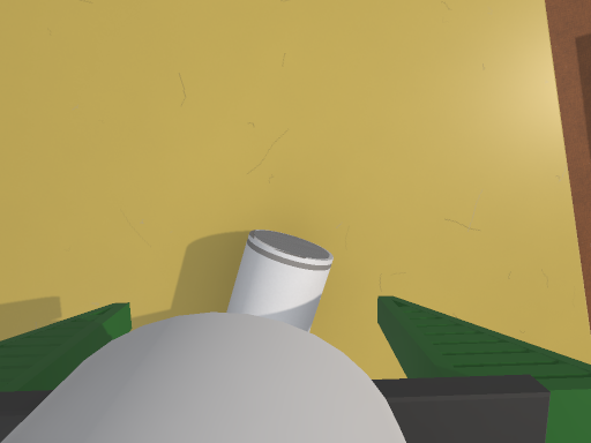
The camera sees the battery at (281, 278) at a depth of 12cm.
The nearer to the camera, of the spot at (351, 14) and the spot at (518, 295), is the spot at (351, 14).
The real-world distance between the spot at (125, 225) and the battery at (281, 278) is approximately 7cm.
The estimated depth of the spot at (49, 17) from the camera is 13cm.
